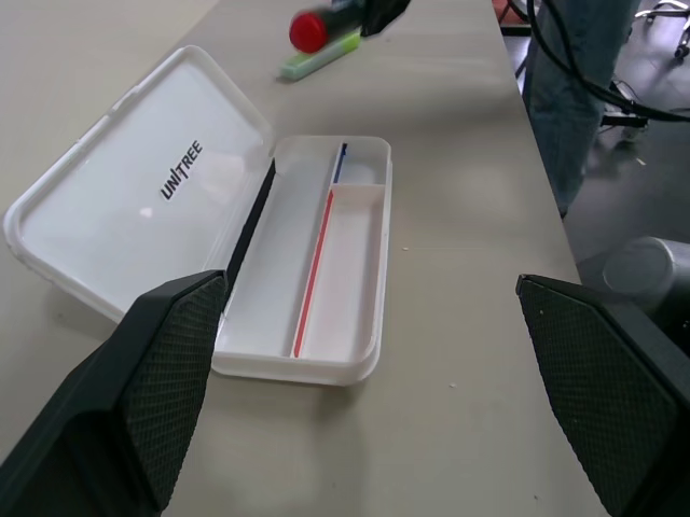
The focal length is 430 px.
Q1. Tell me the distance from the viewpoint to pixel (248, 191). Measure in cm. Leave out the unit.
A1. 25.8

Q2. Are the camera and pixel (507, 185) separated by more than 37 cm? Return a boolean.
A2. False

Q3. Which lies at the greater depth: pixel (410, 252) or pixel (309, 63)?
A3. pixel (309, 63)

